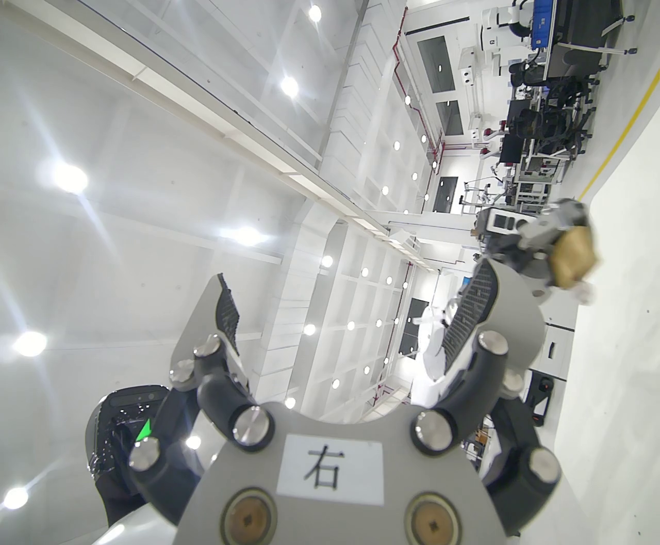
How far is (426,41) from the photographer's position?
5.60 meters

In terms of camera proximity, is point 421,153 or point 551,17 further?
point 421,153

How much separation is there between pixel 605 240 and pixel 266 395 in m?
4.83

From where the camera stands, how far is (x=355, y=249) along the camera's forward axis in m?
5.72

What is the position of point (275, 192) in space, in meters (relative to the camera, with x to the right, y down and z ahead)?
(-0.989, -1.064, 4.125)

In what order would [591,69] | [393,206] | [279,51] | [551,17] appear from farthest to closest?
[393,206] → [279,51] → [591,69] → [551,17]

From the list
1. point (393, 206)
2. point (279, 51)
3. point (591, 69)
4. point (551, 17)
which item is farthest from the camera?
point (393, 206)

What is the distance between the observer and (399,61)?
5.75 meters

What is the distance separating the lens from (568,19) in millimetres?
1928

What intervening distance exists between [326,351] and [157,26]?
19.587 ft

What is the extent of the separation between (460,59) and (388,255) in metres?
4.90

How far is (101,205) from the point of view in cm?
254.5

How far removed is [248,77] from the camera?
356.7 cm

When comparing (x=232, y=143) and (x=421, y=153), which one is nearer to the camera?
(x=232, y=143)

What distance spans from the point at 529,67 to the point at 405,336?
626.0cm

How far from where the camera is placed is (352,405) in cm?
659.5

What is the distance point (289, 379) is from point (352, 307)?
2.19 m

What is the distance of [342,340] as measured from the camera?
19.098ft

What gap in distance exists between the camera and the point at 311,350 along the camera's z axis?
5.00 m

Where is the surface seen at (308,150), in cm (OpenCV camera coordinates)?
(-49.1, -193.0, 454.0)

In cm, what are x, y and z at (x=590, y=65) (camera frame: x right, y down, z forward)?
(296.5, -219.7, 255.7)

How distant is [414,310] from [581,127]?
205.21 inches

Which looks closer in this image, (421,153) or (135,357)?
(135,357)
